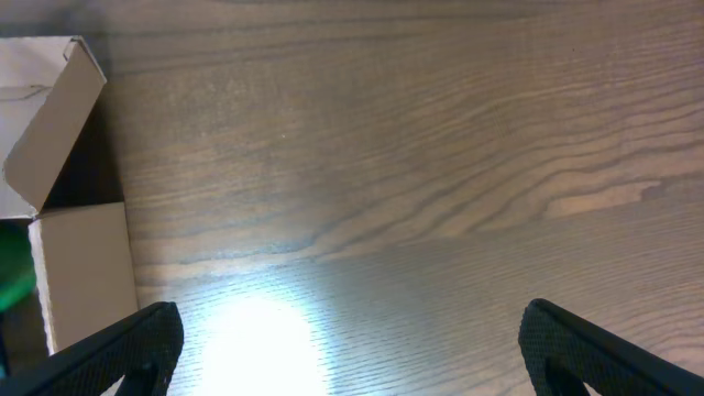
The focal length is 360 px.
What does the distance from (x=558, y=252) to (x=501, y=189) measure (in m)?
0.088

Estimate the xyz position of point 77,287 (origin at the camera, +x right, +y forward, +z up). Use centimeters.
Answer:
(-19.7, 25.7, -6.6)

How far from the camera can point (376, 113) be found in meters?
0.331

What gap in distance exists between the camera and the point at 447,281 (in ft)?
1.144

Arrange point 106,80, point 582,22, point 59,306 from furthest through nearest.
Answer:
point 582,22 > point 106,80 > point 59,306

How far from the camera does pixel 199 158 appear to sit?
32.4cm

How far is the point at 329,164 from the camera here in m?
0.332

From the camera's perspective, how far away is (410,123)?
13.14 inches

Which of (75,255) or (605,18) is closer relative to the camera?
(75,255)

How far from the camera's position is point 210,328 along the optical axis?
338 millimetres

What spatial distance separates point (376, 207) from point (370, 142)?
0.061 metres

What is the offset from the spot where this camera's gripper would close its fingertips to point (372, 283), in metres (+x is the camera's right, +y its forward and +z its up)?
(0.023, 0.249, -0.049)

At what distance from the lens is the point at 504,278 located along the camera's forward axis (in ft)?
1.156

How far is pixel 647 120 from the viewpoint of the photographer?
0.349m

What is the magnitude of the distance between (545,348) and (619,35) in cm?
38.7

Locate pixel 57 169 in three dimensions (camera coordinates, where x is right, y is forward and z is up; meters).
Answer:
(-0.201, 0.244, 0.018)

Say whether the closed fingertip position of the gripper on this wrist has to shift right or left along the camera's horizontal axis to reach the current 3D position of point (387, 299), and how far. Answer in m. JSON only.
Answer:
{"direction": "right", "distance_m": 0.038}

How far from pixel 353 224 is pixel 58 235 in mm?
225

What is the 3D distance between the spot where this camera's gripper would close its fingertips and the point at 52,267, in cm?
24.3

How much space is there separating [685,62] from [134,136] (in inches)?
20.80

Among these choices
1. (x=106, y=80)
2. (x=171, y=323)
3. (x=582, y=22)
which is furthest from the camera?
(x=582, y=22)

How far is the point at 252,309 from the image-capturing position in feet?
1.111

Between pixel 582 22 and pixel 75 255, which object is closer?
pixel 75 255

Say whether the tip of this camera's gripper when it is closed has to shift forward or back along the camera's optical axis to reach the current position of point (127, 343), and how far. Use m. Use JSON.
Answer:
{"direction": "back", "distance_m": 0.020}

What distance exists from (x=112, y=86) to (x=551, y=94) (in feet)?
1.329

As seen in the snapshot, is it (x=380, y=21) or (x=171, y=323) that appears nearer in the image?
(x=171, y=323)

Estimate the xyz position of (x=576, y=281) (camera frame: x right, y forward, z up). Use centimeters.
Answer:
(23.1, 35.8, -8.5)
